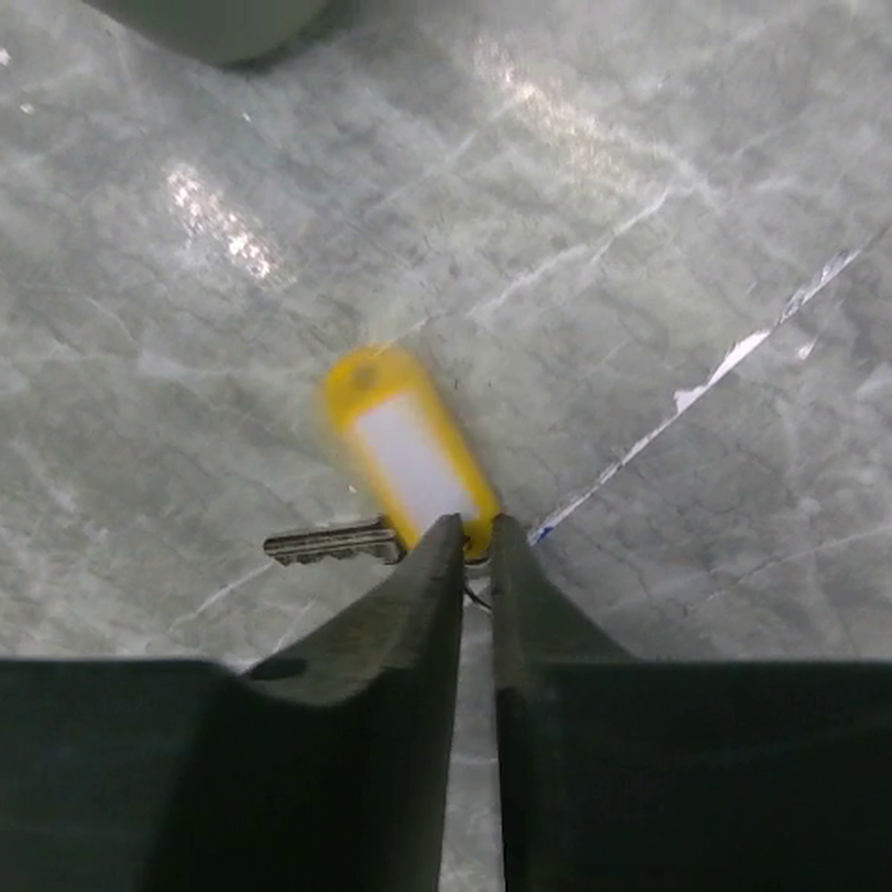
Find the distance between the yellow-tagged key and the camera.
around 149 mm
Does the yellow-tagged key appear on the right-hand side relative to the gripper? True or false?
false
